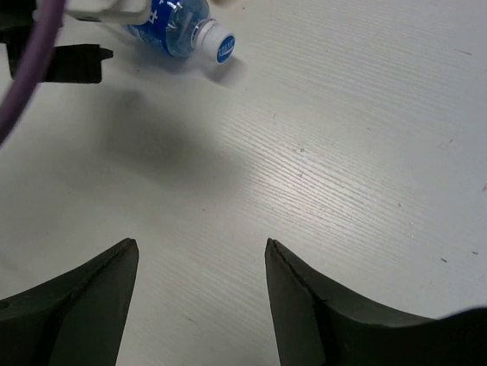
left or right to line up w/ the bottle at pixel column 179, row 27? left
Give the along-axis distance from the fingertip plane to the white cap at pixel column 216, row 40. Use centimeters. 21.5 centimeters
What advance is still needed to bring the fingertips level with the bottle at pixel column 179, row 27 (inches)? 9.0 inches
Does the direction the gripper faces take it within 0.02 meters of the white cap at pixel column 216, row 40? yes
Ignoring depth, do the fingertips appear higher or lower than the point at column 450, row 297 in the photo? higher
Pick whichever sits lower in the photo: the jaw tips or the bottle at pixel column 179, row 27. the jaw tips
